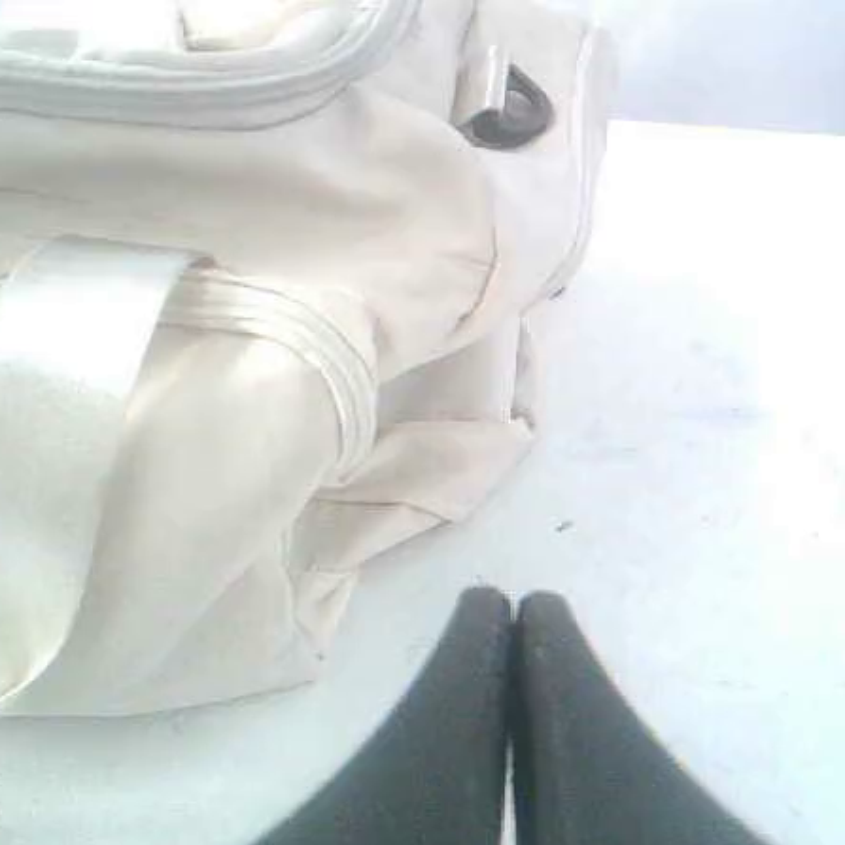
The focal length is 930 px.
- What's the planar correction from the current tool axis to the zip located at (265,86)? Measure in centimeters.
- The gripper should go 6.2 centimeters to the left and 6.7 centimeters up.
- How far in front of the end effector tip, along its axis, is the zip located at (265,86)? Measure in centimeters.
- 15.7 centimeters from the fingertips.
